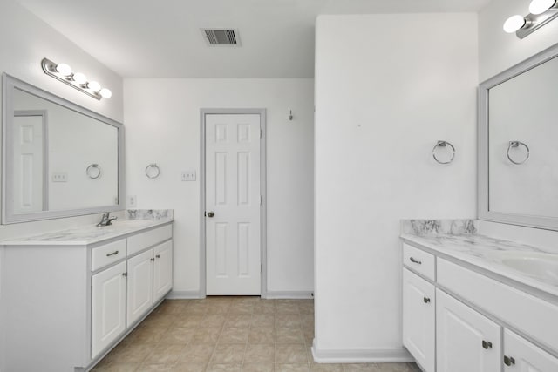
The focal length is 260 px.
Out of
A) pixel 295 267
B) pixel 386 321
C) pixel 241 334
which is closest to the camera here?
pixel 386 321

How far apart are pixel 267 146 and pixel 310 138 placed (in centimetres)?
51

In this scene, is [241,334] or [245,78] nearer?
[241,334]

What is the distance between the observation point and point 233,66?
2725mm

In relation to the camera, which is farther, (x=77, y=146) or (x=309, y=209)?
(x=309, y=209)

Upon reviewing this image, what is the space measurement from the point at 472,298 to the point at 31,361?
2.56 metres

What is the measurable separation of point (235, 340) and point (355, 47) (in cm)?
248

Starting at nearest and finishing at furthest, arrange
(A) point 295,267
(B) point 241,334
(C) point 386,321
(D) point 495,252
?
1. (D) point 495,252
2. (C) point 386,321
3. (B) point 241,334
4. (A) point 295,267

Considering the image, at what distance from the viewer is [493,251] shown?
141cm

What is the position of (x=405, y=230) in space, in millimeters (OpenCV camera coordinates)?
(919, 322, 1901)

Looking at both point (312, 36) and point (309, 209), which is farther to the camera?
point (309, 209)

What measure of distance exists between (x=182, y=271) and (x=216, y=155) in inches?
54.4

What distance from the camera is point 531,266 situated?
1352 millimetres

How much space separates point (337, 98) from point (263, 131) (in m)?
1.23

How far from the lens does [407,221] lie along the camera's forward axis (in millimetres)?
1903

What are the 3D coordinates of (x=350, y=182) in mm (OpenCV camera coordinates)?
(522, -26, 1929)

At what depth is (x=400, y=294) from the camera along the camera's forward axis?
1.89 meters

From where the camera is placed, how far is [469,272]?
125 centimetres

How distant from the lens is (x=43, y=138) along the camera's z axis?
77.6 inches

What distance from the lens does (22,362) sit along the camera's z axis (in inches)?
64.8

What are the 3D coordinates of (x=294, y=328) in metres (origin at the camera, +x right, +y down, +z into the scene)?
(0.14, 1.28, 2.34)

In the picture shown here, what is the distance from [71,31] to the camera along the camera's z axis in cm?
209

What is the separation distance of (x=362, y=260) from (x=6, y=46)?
9.09ft
